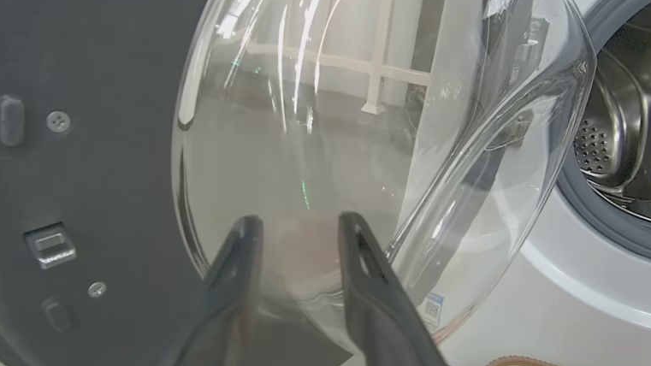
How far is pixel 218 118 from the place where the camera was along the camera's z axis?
148mm

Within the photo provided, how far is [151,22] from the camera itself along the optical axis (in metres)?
0.127

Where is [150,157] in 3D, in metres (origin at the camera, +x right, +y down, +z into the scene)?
(-0.061, -0.009, 0.144)

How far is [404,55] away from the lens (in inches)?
6.72

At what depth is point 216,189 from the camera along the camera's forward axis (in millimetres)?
158

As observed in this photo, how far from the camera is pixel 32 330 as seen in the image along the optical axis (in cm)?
12.4

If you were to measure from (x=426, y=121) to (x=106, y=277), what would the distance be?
14.0cm

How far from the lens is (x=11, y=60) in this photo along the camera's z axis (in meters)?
0.103

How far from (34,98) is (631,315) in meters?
0.597

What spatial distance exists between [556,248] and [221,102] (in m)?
0.485

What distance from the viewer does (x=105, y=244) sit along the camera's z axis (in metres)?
0.138

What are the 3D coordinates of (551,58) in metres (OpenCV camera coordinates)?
(0.114, -0.063, 0.209)

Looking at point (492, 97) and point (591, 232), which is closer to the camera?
point (492, 97)

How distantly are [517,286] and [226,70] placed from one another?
50.3 centimetres

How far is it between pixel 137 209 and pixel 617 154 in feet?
2.592

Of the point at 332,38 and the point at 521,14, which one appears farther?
the point at 521,14

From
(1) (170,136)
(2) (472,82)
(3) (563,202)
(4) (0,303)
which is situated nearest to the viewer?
(4) (0,303)

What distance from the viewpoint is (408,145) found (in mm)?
185

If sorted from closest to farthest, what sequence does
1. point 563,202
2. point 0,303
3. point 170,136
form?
point 0,303 < point 170,136 < point 563,202

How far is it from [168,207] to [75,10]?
0.075 metres

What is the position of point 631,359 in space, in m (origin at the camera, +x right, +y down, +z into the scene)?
(0.356, 0.206, 0.502)

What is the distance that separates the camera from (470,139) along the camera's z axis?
20.0 cm

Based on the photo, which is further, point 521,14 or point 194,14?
point 521,14
